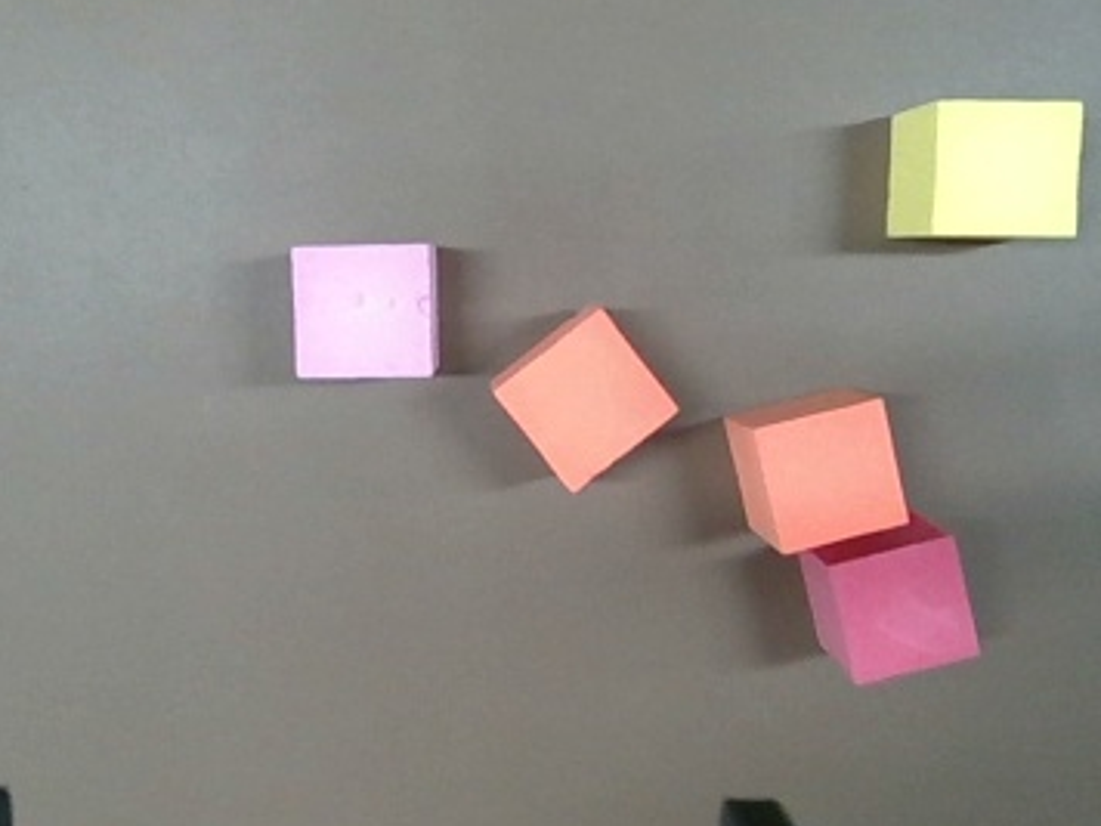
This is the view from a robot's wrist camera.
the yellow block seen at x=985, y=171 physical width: 8 cm
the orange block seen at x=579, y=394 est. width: 6 cm
